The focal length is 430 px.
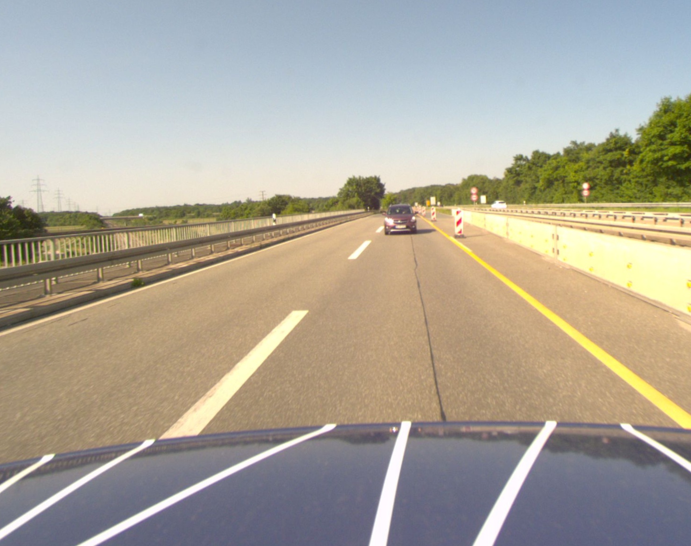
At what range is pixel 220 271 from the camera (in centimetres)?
1223

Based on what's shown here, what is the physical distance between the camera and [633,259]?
582 cm

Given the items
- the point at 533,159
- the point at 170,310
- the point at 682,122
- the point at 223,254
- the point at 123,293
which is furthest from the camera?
the point at 533,159

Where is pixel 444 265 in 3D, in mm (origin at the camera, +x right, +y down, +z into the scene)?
(2653, -219, 11101)

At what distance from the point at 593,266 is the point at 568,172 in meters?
54.0

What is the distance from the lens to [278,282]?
32.7 ft

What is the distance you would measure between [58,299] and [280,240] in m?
11.9

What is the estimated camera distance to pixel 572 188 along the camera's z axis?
59473 mm

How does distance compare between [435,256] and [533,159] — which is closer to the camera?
[435,256]

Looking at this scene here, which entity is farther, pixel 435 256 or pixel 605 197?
pixel 605 197

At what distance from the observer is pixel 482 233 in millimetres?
20346

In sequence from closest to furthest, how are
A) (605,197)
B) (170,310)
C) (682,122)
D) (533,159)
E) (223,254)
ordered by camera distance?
(170,310), (223,254), (682,122), (605,197), (533,159)

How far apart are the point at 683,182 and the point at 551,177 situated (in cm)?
3272

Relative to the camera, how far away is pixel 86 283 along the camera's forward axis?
425 inches

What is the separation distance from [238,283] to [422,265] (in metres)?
4.51

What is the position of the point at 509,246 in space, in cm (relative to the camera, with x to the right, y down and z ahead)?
(574, -89, 1432)

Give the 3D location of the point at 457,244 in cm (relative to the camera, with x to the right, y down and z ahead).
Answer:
(427, -106, 1573)

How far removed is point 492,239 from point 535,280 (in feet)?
30.0

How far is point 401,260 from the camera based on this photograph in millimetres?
12391

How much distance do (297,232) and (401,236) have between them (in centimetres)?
748

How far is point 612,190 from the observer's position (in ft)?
145

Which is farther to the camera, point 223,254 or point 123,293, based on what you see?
point 223,254

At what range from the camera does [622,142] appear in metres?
40.0
